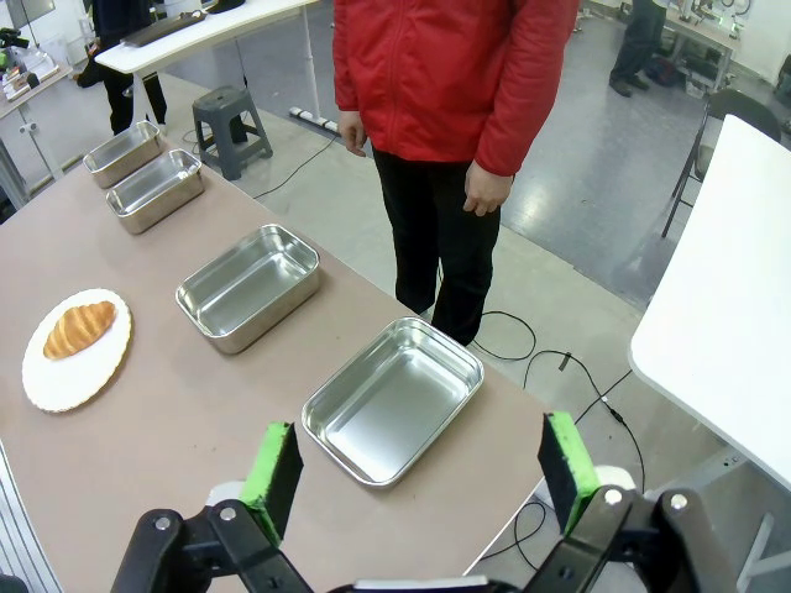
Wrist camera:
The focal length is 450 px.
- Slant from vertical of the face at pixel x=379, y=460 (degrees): 87°
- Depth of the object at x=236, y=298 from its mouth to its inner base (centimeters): 4.9cm
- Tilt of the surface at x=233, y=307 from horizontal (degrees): 7°
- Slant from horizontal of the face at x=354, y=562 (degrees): 0°
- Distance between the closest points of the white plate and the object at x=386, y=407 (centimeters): 30.0cm
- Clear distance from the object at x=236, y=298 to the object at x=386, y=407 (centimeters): 12.5cm
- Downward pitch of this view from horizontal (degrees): 51°
